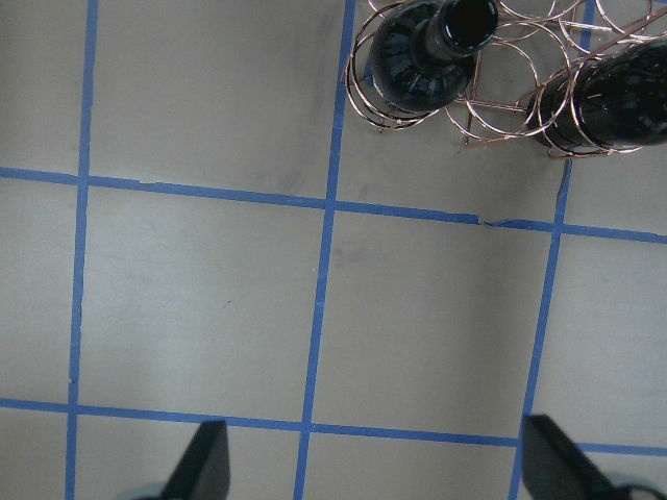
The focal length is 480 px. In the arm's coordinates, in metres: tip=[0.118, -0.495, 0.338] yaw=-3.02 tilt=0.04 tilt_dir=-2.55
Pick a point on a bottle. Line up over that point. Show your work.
Bottle: at (424, 46)
Where the gripper would land: (336, 282)
Gap right in the picture: about 0.044 m
Gap up in the picture: about 0.163 m
Picture right, in the arm's axes = (cos(yaw), sin(yaw)) = (cos(-3.02), sin(-3.02)) = (-0.993, -0.121)
Picture up, in the arm's axes = (-sin(yaw), cos(yaw)) = (0.121, -0.993)
Move = gap right * picture right + gap up * picture up = 0.044 * (-0.993, -0.121) + 0.163 * (0.121, -0.993) = (-0.024, -0.167) m
Goal = tip + move = (0.118, -0.495) + (-0.024, -0.167) = (0.094, -0.662) m
Distance to move = sqrt((-0.024)^2 + (-0.167)^2) = 0.169 m
Lined up already (within 0.02 m)? 0.169 >= 0.02, so no
